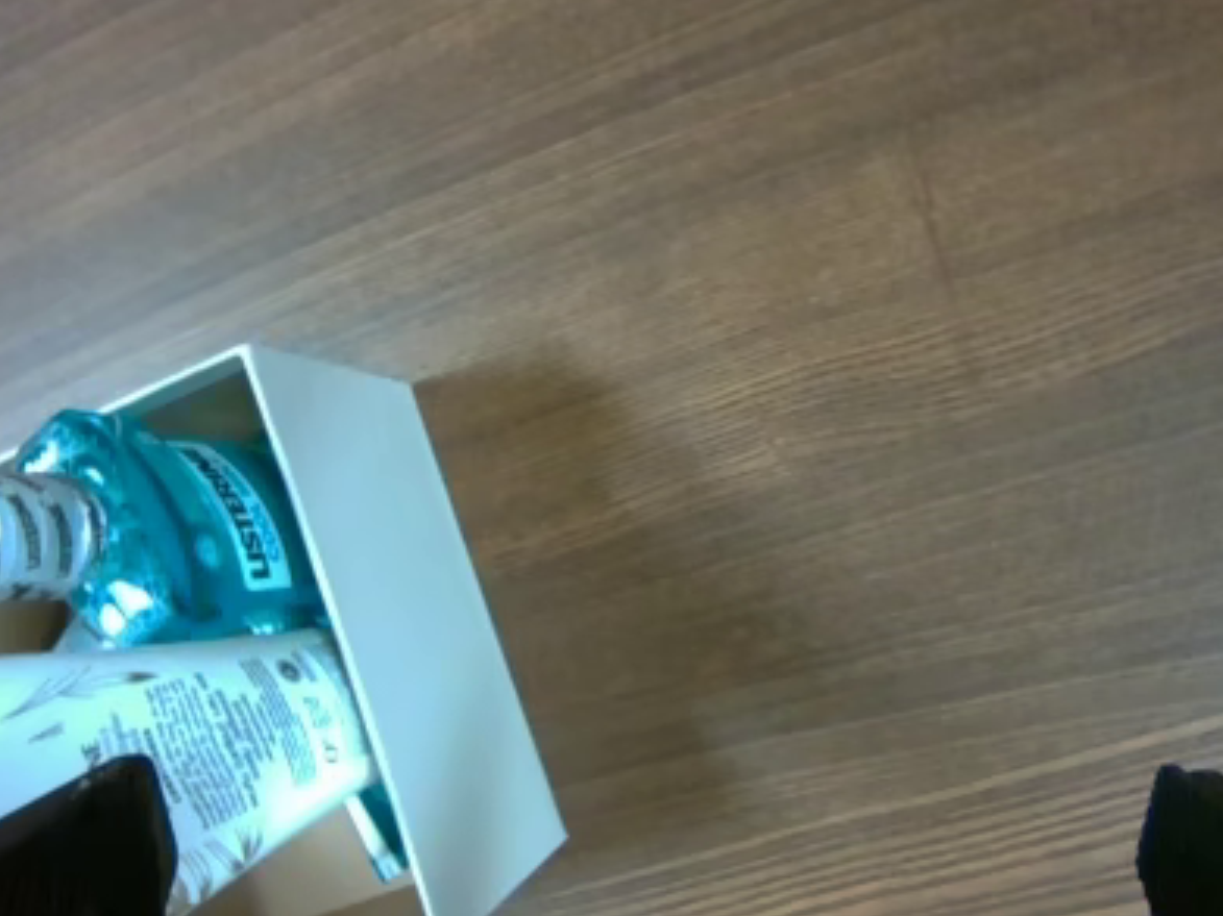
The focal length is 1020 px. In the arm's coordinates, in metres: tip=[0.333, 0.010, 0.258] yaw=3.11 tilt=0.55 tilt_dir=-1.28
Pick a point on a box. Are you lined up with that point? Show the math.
Box: pixel (451, 758)
Spot straight below the gripper: (833, 601)
Gap right in the picture ≈ -0.115 m
Gap up in the picture ≈ -0.046 m
Picture right, in the arm's axes = (cos(yaw), sin(yaw)) = (cos(3.11), sin(3.11)) = (-1.000, 0.032)
Picture up, in the arm's axes = (-sin(yaw), cos(yaw)) = (-0.032, -1.000)
Move = gap right · picture right + gap up · picture up = -0.115 · (-1.000, 0.032) + (-0.046) · (-0.032, -1.000) = (0.116, 0.042) m
New position = tip + move = (0.333, 0.010) + (0.116, 0.042) = (0.449, 0.052) m
Length of the move = √(0.116² + 0.042²) = 0.123 m
Lined up (within 0.02 m)? 0.123 ≥ 0.02, so no
